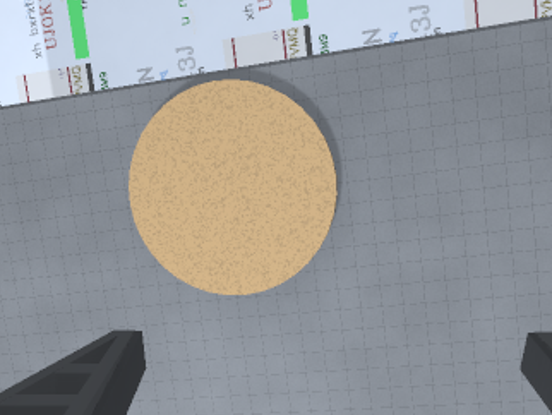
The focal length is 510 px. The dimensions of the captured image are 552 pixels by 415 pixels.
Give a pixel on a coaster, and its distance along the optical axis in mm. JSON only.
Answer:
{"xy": [232, 187], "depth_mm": 215}

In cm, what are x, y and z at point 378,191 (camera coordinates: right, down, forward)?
(4.2, -0.7, 20.8)

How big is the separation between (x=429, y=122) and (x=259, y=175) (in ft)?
0.235

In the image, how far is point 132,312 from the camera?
0.756ft

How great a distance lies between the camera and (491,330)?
20.1cm

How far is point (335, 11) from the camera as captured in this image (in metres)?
0.836

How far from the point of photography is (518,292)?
0.199 m

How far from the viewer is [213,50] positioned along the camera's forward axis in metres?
0.876

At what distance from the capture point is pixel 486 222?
7.88 inches

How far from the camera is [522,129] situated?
0.196m

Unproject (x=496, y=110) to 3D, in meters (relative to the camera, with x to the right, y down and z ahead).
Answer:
(0.086, -0.038, 0.198)

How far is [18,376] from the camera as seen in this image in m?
0.243
